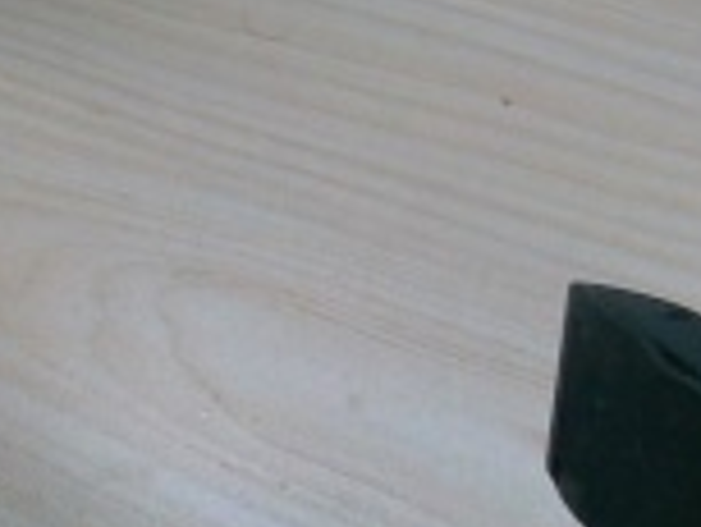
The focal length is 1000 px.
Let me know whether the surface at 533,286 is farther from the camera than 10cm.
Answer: Yep
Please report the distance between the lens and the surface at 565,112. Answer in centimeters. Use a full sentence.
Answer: From where the picture was taken, the surface at 565,112 is about 23.4cm away.
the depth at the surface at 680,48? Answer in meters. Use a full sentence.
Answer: The surface at 680,48 has a depth from the camera of 0.255m.
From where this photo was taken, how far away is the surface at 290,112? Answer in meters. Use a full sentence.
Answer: The surface at 290,112 lies at roughly 0.221m from the camera.
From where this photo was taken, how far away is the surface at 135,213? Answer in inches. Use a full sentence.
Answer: The surface at 135,213 is at a depth of 7.7in.
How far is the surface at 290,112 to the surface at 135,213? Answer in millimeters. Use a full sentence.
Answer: The estimated distance from the surface at 135,213 to the surface at 290,112 is 45mm.
